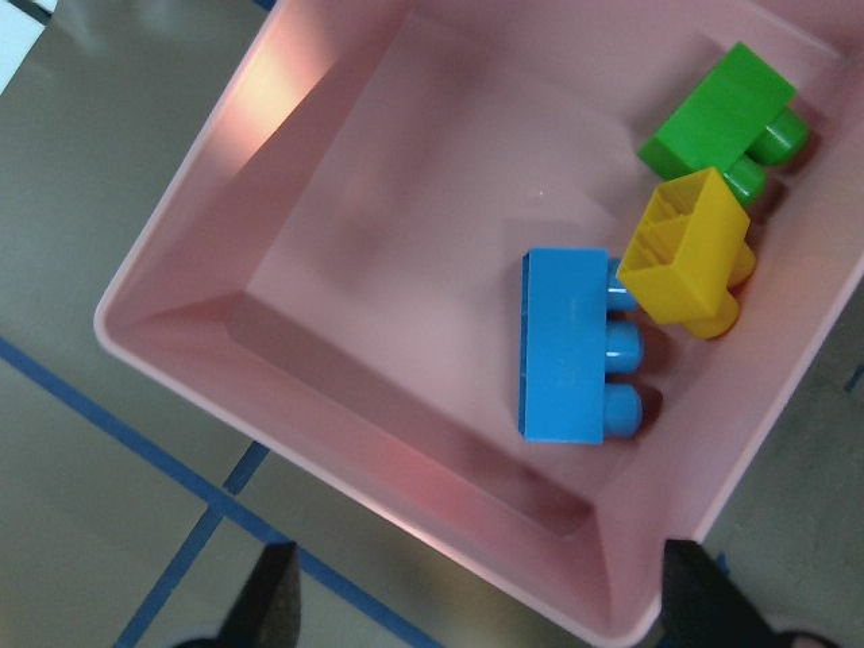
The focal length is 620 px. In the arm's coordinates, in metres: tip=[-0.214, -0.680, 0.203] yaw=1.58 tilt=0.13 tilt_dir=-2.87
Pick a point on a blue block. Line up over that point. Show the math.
Blue block: pixel (571, 347)
Going straight down, the gripper lands at: (469, 433)
Offset right in the picture ~ 0.052 m
Offset up in the picture ~ 0.050 m
Picture right, in the arm's axes = (cos(yaw), sin(yaw)) = (cos(1.58), sin(1.58)) = (-0.009, 1.000)
Picture up, in the arm's axes = (-sin(yaw), cos(yaw)) = (-1.000, -0.009)
Move = offset right * picture right + offset up * picture up = 0.052 * (-0.009, 1.000) + 0.050 * (-1.000, -0.009) = (-0.050, 0.052) m
Goal = tip + move = (-0.214, -0.680) + (-0.050, 0.052) = (-0.264, -0.628) m
Length of the move = sqrt((-0.050)**2 + 0.052**2) = 0.072 m
Lined up before the move (within 0.02 m)? 0.072 >= 0.02, so no
